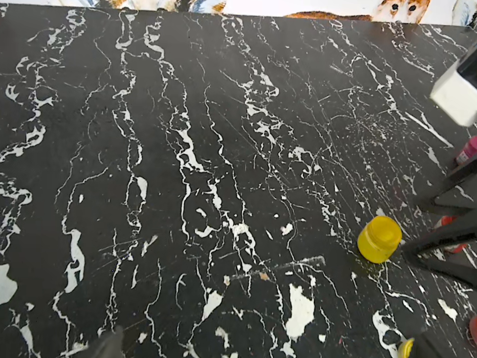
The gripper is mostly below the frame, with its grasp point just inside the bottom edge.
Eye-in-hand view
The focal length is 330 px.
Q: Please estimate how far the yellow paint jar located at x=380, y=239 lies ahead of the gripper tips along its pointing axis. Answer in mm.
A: That'd be 176 millimeters.
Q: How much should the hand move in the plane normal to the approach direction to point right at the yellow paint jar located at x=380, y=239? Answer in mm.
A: It's 102 millimeters to the right and 106 millimeters down in the gripper's frame.
